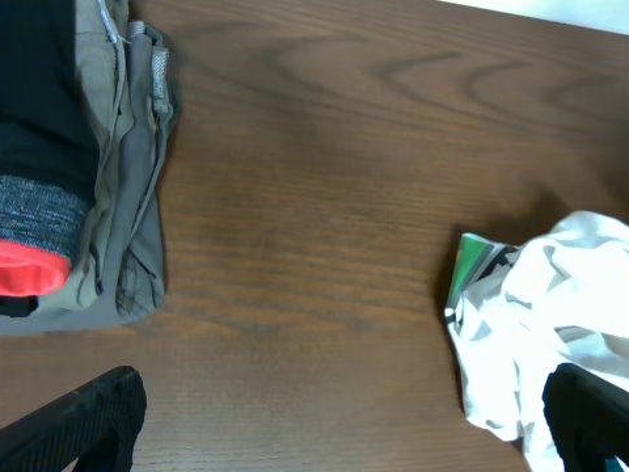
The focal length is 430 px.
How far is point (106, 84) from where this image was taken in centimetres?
29.5

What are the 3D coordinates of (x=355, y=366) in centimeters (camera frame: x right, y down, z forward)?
(3.4, 10.6, 34.5)

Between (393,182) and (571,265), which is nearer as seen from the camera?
(571,265)

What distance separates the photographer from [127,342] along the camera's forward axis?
323mm

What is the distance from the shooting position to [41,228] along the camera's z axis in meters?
0.233

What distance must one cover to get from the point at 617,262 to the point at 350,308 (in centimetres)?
21.4

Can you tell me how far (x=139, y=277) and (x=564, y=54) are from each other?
1.666 feet

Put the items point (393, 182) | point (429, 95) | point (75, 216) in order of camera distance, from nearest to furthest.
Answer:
1. point (75, 216)
2. point (393, 182)
3. point (429, 95)

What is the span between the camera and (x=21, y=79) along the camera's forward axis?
26.9 centimetres

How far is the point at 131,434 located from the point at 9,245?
0.580ft

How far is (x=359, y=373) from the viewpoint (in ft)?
1.130

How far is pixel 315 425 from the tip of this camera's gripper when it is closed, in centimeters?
25.9

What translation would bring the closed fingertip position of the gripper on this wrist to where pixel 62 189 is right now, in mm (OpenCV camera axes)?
(-146, -60, 152)

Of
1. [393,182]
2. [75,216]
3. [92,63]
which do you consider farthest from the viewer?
[393,182]

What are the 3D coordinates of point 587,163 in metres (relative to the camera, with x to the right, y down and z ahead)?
(0.298, -0.079, 0.440)

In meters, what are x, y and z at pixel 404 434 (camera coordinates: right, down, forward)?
(0.073, 0.160, 0.337)

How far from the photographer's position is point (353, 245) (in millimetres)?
371

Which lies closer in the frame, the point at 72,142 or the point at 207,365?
the point at 72,142

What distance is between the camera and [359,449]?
1.079 feet

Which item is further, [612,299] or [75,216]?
[612,299]

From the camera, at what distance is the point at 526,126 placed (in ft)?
1.436

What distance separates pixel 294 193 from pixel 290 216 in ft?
0.072

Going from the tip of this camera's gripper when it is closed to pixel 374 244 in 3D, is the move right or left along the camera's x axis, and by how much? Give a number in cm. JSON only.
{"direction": "right", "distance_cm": 4.7}

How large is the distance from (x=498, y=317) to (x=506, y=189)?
14.7 cm

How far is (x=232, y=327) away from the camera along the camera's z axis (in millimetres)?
338

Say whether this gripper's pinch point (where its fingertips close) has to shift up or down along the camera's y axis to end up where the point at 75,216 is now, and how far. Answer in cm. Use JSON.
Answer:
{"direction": "up", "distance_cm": 4.4}

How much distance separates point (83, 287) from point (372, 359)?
218 millimetres
